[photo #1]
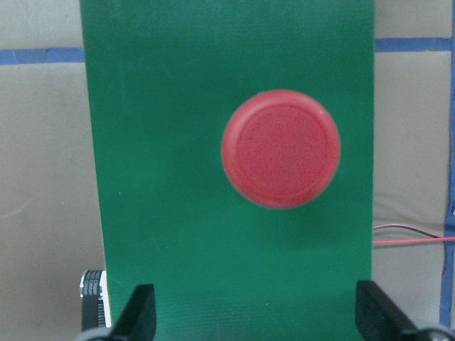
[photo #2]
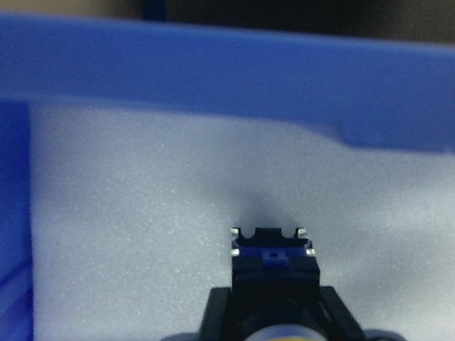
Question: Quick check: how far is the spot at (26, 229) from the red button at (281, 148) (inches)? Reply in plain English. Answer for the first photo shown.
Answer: Straight-line distance, the spot at (26, 229) to the red button at (281, 148): 8.2 inches.

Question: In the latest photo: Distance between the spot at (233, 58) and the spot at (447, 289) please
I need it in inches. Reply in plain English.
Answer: Straight-line distance, the spot at (233, 58) to the spot at (447, 289): 6.6 inches.

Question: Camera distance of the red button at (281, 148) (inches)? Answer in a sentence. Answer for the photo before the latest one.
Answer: From the lens, the red button at (281, 148) is about 6.2 inches away.

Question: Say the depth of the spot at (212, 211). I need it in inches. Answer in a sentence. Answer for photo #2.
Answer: The spot at (212, 211) has a depth from the camera of 6.9 inches.

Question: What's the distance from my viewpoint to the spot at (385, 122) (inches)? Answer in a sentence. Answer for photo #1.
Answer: From the lens, the spot at (385, 122) is about 9.9 inches away.

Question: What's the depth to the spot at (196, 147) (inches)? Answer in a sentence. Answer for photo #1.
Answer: From the look of it, the spot at (196, 147) is 6.9 inches from the camera.

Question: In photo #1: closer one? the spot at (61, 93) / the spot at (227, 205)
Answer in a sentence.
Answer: Between the spot at (61, 93) and the spot at (227, 205), the one more in the foreground is the spot at (227, 205).

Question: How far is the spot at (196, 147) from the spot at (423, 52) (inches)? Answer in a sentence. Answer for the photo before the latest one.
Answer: Measured point to point, the spot at (196, 147) and the spot at (423, 52) are 7.6 inches apart.

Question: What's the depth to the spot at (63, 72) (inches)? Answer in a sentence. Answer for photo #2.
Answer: The spot at (63, 72) has a depth from the camera of 2.3 inches.

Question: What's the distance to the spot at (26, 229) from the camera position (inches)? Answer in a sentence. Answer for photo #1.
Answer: Relative to the camera, the spot at (26, 229) sits at a depth of 9.9 inches.

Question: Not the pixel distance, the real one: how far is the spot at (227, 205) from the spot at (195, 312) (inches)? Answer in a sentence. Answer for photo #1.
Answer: The segment joining the spot at (227, 205) and the spot at (195, 312) has a length of 2.5 inches.

